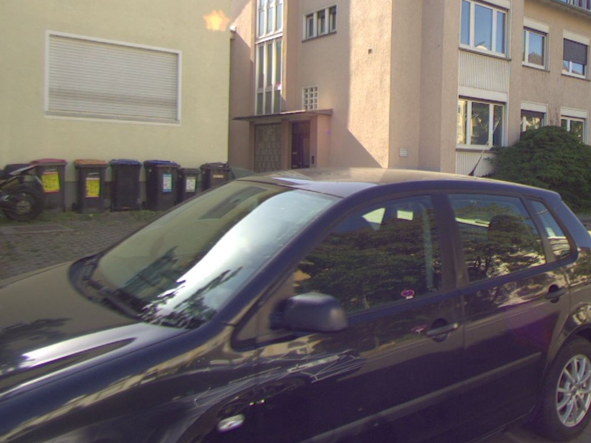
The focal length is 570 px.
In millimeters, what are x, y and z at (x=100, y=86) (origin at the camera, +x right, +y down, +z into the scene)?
(-4112, -2798, 12688)

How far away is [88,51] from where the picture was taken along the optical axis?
40.9ft

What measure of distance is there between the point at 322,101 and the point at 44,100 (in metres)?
9.98

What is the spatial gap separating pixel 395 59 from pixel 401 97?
113 cm

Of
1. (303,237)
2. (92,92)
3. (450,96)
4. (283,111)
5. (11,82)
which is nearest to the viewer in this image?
(303,237)

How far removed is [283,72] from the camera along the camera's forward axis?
69.4ft

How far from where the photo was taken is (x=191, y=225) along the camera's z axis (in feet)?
9.16

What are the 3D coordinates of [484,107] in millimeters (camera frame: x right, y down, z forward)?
(6933, -4007, 19849)

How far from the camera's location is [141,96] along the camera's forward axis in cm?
1314

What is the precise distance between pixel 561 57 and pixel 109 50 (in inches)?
684

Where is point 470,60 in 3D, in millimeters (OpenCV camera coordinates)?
(5596, -4928, 17232)

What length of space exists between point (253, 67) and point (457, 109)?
31.2ft

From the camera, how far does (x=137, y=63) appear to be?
13015 mm

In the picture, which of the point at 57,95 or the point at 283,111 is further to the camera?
the point at 283,111

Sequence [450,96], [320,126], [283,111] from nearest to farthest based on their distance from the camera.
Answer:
1. [450,96]
2. [320,126]
3. [283,111]

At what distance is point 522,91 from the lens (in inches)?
797

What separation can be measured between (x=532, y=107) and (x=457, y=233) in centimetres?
1899

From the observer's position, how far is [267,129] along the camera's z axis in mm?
22699

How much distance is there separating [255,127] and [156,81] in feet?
33.3

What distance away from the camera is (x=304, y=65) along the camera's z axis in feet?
68.3

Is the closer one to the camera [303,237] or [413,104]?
[303,237]

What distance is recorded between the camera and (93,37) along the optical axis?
40.7 ft
